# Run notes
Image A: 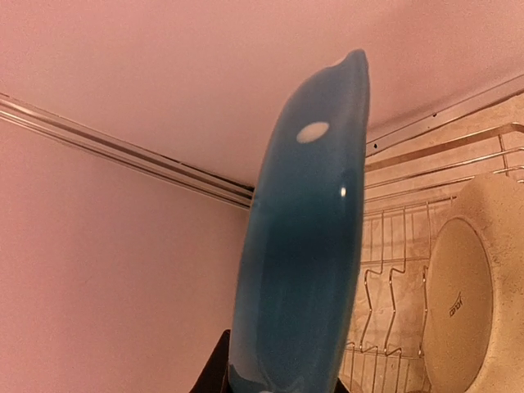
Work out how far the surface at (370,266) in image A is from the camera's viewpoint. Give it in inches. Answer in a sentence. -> The surface at (370,266) in image A sits about 13.7in away.
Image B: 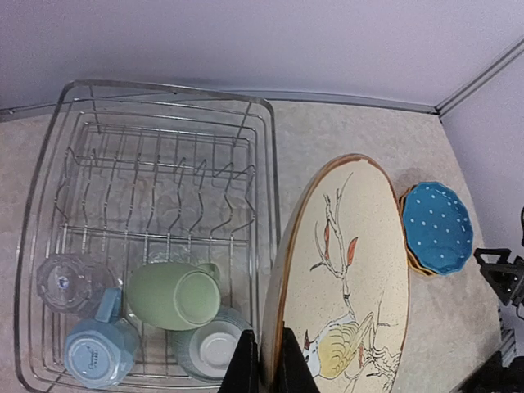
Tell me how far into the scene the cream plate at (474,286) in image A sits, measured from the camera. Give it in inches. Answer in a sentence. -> I'd say 5.4in.
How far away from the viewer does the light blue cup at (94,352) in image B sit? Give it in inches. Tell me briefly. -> Somewhere near 8.3in.
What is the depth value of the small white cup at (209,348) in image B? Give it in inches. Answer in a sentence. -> It's roughly 11.5in from the lens.
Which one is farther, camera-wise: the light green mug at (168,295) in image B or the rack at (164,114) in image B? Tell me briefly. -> Farther: the rack
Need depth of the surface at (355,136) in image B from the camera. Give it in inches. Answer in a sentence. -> I'd say 23.2in.
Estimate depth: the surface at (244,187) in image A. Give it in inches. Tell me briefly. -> Somewhere near 23.6in.
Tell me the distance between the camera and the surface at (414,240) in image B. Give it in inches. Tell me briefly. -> 19.6in from the camera.
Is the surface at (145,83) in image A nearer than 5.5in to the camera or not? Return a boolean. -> false
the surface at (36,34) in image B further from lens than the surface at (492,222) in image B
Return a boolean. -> false
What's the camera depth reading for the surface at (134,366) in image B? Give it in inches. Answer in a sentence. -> It's roughly 12.8in from the lens.
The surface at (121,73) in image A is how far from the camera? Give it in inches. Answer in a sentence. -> It's roughly 12.2in from the lens.
